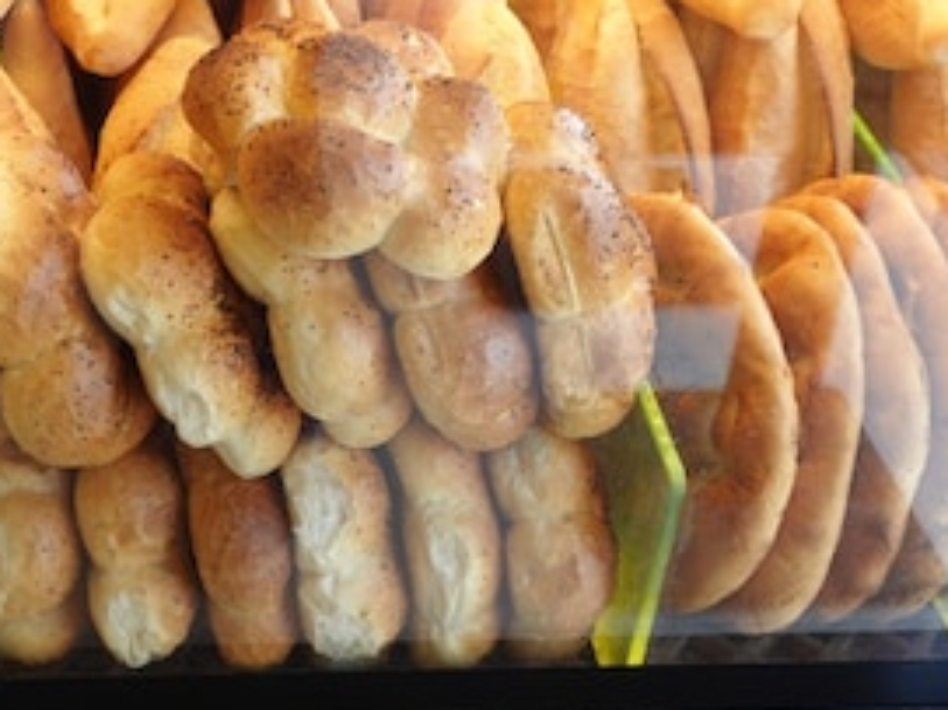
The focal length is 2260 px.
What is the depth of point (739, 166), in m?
1.23
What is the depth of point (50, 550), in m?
1.14
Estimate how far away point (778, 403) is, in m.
1.09
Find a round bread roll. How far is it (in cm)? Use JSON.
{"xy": [820, 407], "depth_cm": 110.8}
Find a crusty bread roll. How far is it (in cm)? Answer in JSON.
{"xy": [946, 403], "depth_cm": 112.1}
